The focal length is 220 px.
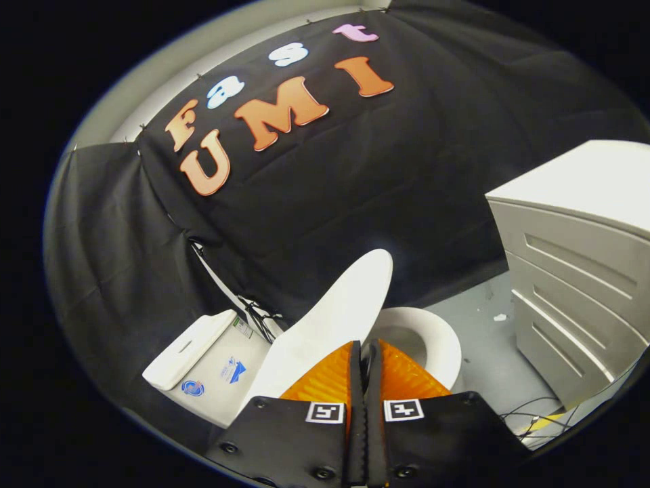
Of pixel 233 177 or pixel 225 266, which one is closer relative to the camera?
pixel 233 177

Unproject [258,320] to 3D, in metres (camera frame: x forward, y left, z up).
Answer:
(1.464, 0.508, -0.634)

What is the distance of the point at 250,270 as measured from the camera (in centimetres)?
139.3

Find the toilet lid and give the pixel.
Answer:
[331,326]

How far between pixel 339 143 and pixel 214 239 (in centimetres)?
103.2

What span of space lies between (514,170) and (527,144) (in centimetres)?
24.8

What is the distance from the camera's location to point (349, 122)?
87.1cm

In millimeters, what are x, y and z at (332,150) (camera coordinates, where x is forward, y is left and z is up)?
(946, -16, 508)

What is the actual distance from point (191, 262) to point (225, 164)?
73.2 cm

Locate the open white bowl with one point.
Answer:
(432, 339)

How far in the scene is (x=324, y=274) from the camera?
1.245 metres

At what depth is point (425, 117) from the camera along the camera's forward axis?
79.4 cm

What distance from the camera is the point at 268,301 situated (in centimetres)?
146.5

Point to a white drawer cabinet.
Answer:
(581,270)

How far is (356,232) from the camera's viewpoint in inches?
43.41

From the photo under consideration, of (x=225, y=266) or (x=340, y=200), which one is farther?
(x=225, y=266)

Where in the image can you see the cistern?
(206, 366)

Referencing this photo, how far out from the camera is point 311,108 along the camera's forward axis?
2.832 feet

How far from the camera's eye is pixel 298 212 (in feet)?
3.629

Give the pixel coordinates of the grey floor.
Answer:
(487,339)

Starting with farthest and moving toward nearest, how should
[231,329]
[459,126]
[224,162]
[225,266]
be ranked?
[225,266]
[224,162]
[459,126]
[231,329]

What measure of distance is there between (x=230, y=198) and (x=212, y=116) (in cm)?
61.4
